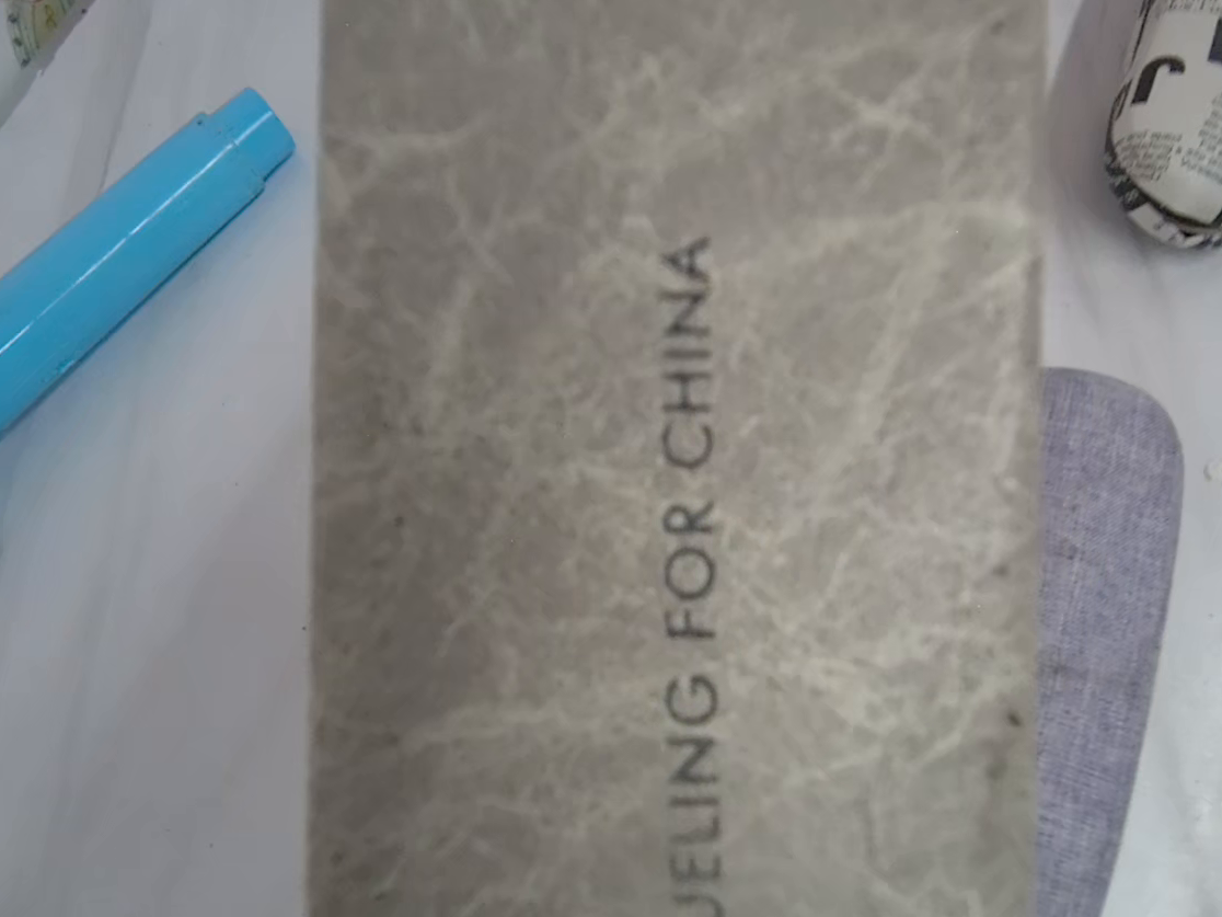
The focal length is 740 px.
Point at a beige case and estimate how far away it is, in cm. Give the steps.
Pixel: (673, 384)
Edge pixels: (316, 574), (1034, 581)
Span in the image = sqrt((1034 - 316)**2 + (581 - 574)**2) = 718 px
Real span ~ 6.4 cm
Distance = focal length * real span / span in the image = 740 * 6.4 / 718 = 6.6 cm
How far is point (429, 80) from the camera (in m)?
0.07
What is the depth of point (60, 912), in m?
0.25
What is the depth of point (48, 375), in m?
0.28
